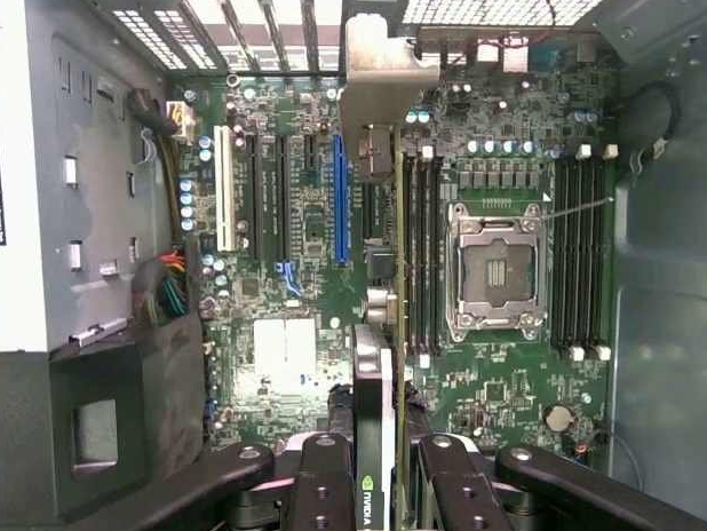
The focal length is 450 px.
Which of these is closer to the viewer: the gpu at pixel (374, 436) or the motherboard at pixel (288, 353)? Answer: the gpu
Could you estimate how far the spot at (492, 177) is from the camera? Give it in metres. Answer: approx. 0.326 m
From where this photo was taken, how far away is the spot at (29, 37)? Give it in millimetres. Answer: approx. 178 mm
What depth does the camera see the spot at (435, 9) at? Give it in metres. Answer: approx. 0.267 m
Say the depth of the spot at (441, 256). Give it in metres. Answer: approx. 0.333 m
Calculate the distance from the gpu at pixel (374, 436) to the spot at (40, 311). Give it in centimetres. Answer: approx. 14.8 cm
